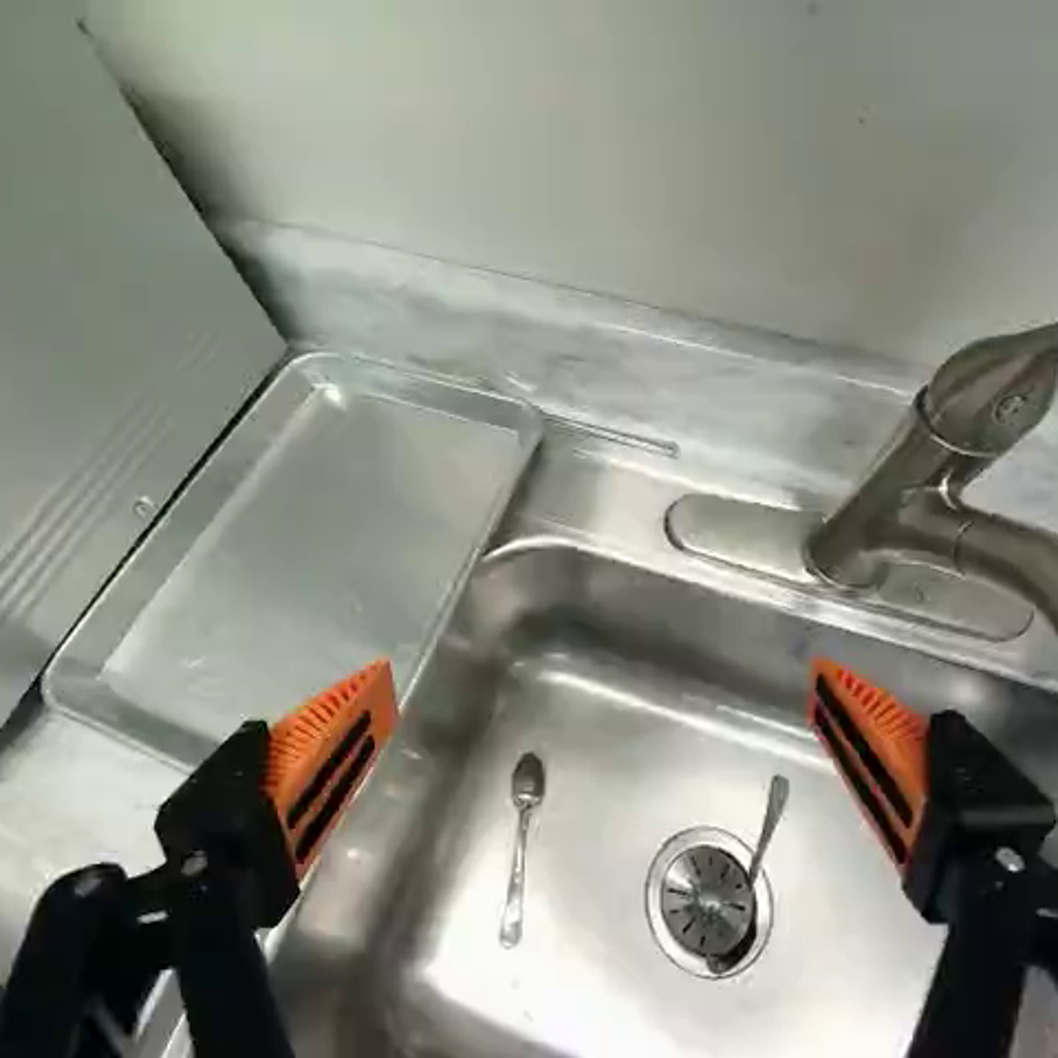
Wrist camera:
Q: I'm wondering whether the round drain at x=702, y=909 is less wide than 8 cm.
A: no
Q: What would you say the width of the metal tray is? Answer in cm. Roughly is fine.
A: 32
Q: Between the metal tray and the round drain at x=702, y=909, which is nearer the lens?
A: metal tray
